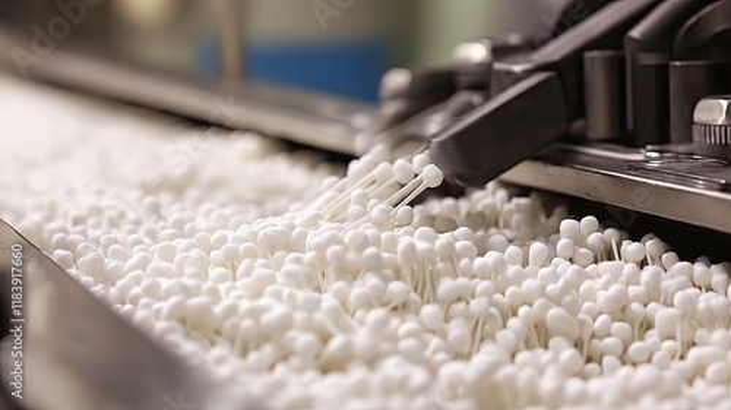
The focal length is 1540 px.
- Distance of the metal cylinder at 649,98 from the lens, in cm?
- Somewhere near 45.8 centimetres.
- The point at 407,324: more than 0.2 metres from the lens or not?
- yes
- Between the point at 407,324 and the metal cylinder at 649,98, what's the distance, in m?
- That's roughly 0.127 metres.
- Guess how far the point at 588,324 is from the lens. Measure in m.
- Its depth is about 0.391 metres.
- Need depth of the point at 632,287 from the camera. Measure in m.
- About 0.402 metres from the camera.
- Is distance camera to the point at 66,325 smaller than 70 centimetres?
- yes
